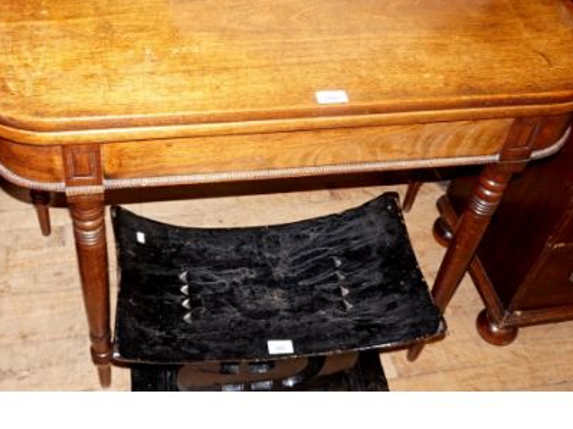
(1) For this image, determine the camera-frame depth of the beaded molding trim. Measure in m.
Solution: That's 1.62 m.
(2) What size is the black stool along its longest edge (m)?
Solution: I'd guess 0.54 m.
